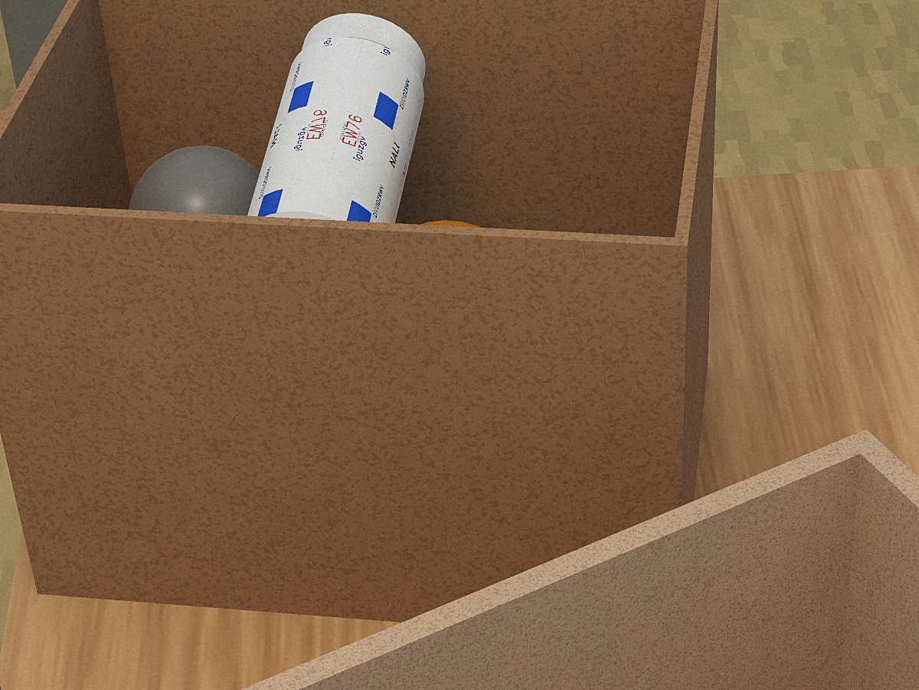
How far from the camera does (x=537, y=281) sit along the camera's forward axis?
2.867ft

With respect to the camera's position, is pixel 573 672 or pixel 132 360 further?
pixel 132 360

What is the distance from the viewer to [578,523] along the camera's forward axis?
0.952 metres

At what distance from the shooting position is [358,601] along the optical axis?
100.3 centimetres

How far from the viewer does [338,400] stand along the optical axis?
3.047 ft

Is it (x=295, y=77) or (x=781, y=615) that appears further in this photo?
(x=295, y=77)

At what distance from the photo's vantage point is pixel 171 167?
3.210 feet

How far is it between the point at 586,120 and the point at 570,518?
0.210 metres

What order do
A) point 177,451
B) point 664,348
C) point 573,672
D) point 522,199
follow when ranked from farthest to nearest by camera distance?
point 522,199, point 177,451, point 664,348, point 573,672

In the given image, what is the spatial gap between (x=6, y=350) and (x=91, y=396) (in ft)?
0.135

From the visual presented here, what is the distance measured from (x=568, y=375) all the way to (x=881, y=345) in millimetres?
303

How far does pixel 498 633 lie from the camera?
78.3 centimetres

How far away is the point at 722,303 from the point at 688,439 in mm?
235

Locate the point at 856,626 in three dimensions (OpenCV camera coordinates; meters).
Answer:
(0.158, 0.112, 0.877)

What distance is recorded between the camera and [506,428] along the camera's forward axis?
0.924 m

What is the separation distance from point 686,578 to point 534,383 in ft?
0.411

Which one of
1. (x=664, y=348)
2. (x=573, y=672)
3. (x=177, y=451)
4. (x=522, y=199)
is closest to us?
(x=573, y=672)

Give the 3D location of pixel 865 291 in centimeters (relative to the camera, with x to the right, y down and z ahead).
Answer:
(21.8, -2.9, 118.5)

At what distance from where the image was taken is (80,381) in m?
0.945

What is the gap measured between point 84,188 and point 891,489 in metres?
0.431

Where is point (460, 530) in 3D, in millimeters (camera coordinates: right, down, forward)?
(1, 81, 965)

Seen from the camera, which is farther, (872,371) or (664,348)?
(872,371)

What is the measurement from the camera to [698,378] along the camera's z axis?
1.028 m
